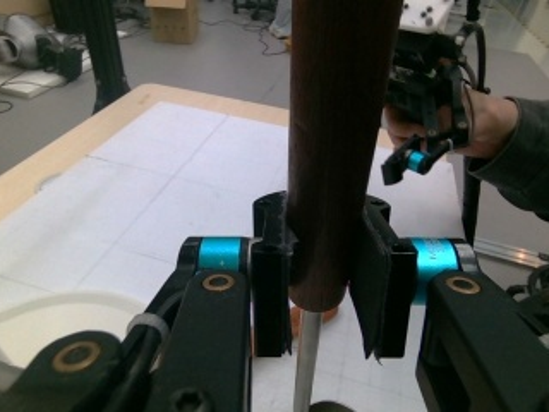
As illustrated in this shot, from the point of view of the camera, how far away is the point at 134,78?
223.3 centimetres

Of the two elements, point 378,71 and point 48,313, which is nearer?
point 378,71

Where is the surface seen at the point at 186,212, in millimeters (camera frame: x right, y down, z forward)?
(-103, 7, 439)

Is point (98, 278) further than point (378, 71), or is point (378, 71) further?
point (98, 278)

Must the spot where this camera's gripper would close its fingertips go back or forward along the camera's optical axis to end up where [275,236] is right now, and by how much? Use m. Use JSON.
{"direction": "back", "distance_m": 0.029}

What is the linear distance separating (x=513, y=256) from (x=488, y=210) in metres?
0.27

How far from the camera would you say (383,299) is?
0.08 m

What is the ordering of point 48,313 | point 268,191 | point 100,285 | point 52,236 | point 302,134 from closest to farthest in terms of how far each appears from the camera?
point 302,134 → point 48,313 → point 100,285 → point 52,236 → point 268,191

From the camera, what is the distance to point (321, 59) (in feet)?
0.22

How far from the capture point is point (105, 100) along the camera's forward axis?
4.525 feet

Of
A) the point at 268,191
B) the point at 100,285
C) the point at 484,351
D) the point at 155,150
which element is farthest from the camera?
the point at 155,150

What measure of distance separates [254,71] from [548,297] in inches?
92.23

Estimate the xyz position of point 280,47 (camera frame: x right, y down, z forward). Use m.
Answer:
(0.048, -1.230, 2.880)

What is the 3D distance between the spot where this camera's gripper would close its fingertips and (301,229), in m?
0.02

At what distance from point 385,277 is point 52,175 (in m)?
0.53

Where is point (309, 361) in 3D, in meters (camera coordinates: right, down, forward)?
(0.013, 0.058, 0.138)

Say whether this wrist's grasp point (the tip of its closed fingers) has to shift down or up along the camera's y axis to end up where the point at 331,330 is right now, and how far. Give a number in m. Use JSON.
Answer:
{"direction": "down", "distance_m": 0.104}

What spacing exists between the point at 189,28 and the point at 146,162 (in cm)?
258.5

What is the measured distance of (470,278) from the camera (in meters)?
0.07

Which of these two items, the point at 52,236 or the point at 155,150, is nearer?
the point at 52,236

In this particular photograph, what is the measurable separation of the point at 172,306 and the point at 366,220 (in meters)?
0.05

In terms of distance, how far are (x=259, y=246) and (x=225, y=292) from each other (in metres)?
0.02

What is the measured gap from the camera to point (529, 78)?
2838mm

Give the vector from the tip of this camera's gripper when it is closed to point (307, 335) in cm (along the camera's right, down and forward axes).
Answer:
(0.0, 4.0, 2.3)

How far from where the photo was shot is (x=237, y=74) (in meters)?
2.38

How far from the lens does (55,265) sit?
0.36m

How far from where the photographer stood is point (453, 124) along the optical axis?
29.1 cm
